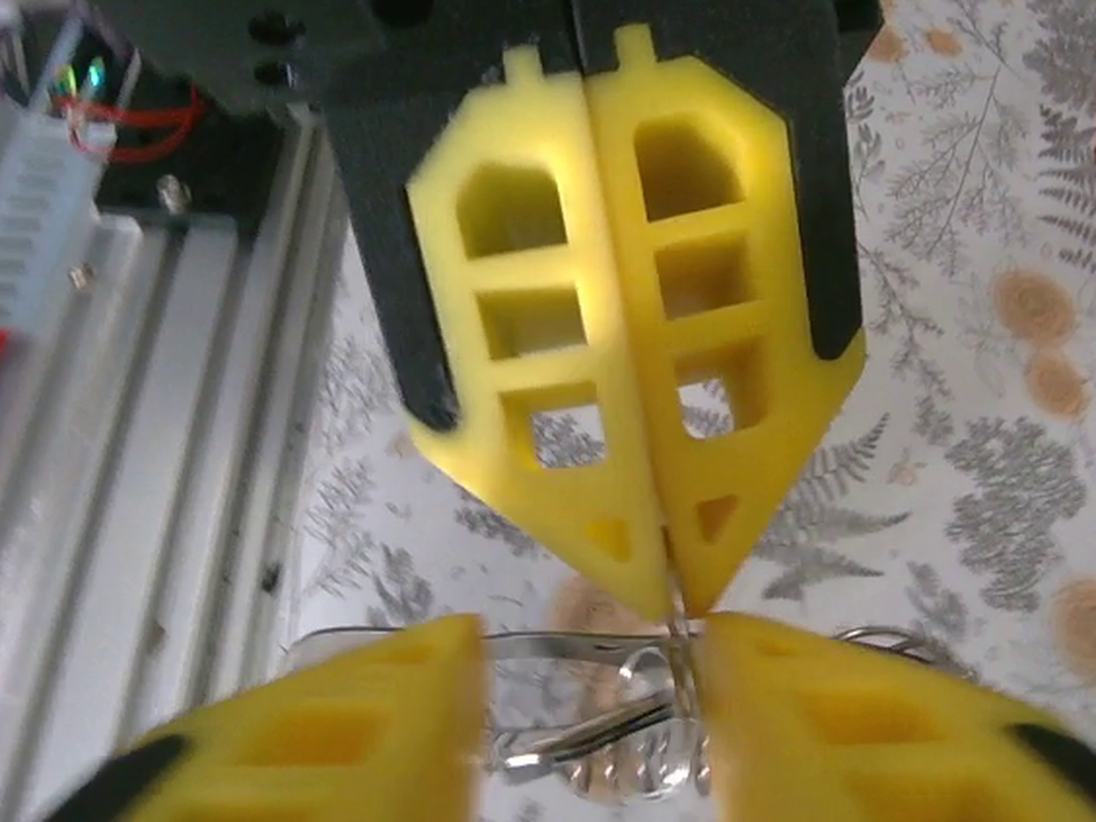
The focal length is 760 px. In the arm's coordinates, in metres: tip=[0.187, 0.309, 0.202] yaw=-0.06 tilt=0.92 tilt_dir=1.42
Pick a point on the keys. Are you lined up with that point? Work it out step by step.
Keys: at (601, 739)
Going straight down, the gripper lands at: (523, 711)
Gap right in the image ≈ 0.026 m
Gap up in the image ≈ -0.009 m
Image right, in the arm's axes = (cos(yaw), sin(yaw)) = (cos(-0.06), sin(-0.06)) = (0.998, -0.060)
Image up, in the arm's axes = (-sin(yaw), cos(yaw)) = (0.060, 0.998)
Move = gap right × image right + gap up × image up = 0.026 × (0.998, -0.060) + (-0.009) × (0.060, 0.998) = (0.025, -0.011) m
New position = tip + move = (0.187, 0.309) + (0.025, -0.011) = (0.212, 0.298) m
Distance to move = √(0.025² + (-0.011)²) = 0.027 m
Lined up (within 0.02 m)? 0.027 ≥ 0.02, so no
